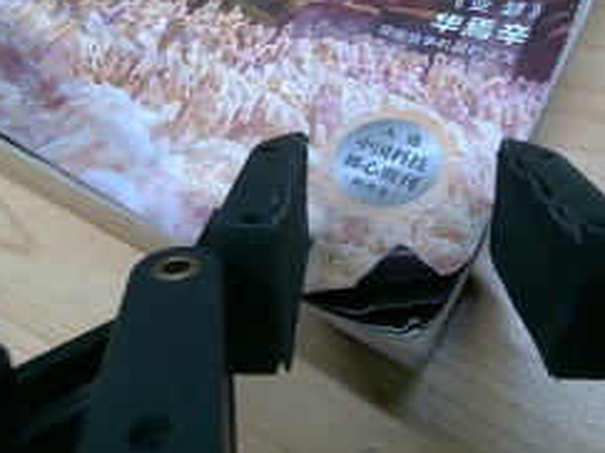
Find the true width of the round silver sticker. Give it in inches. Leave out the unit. 0.8
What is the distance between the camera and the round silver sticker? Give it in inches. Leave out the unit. 4.2
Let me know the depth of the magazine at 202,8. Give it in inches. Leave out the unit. 6.0
